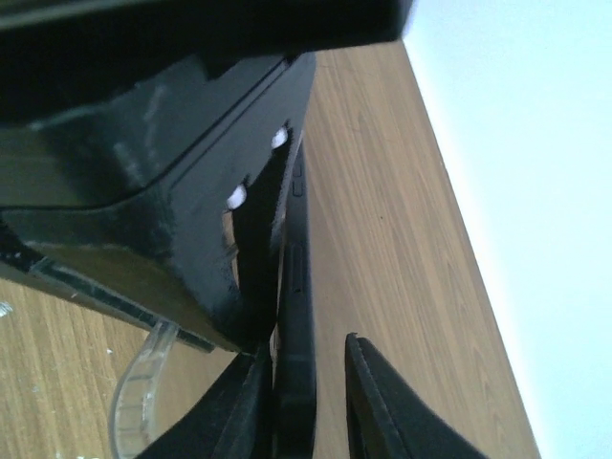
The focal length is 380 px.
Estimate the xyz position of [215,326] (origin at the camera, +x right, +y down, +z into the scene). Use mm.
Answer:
(-17, 18, 69)

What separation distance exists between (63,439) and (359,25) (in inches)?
8.14

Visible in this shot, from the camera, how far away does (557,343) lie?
1.322 feet

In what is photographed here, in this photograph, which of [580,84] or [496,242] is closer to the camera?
[580,84]

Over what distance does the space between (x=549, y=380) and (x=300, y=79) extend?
47.7 centimetres

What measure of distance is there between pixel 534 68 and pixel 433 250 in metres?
0.215

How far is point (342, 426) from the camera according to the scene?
0.260 meters

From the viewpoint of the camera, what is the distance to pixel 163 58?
37mm

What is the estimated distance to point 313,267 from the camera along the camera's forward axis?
0.280 m

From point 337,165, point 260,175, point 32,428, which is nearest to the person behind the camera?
point 260,175

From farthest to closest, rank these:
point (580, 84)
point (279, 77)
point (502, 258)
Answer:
point (502, 258) → point (580, 84) → point (279, 77)

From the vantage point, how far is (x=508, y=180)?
0.417 metres

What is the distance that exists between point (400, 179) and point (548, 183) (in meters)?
0.159

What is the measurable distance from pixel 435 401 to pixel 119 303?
0.320 m

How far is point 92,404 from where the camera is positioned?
176 mm

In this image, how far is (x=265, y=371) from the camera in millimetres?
76

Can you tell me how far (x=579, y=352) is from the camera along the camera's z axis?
38.9cm

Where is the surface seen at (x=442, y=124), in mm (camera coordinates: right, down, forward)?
(166, -131, 460)

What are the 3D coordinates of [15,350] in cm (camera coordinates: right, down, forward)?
(-12.9, 5.3, 16.4)

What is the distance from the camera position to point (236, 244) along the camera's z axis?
0.098m

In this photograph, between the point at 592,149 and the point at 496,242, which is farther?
the point at 496,242

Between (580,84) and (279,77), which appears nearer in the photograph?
(279,77)

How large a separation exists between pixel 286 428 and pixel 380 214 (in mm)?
283
